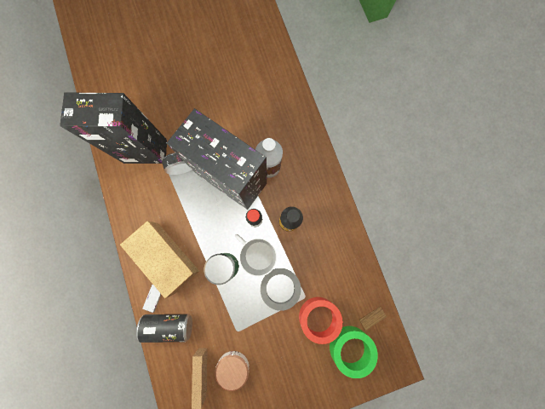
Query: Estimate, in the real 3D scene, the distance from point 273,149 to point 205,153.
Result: 16 cm
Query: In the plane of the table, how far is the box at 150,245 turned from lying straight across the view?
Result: 47 degrees
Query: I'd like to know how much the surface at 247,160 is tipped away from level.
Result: 0 degrees
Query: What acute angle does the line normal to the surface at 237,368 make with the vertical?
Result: 0 degrees
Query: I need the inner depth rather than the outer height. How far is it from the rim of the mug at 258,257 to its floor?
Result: 11 cm
